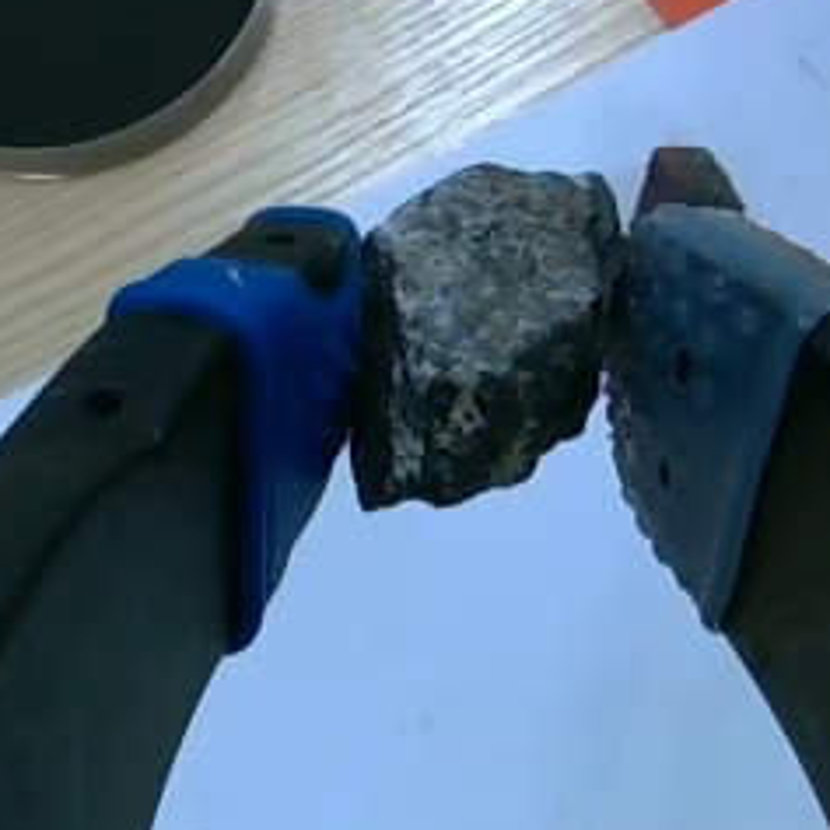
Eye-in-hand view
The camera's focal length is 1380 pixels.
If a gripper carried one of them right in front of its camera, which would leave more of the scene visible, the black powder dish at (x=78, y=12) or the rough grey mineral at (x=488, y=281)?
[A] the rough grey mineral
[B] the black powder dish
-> A
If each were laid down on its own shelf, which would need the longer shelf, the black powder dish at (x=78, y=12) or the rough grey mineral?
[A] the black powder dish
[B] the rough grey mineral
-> A
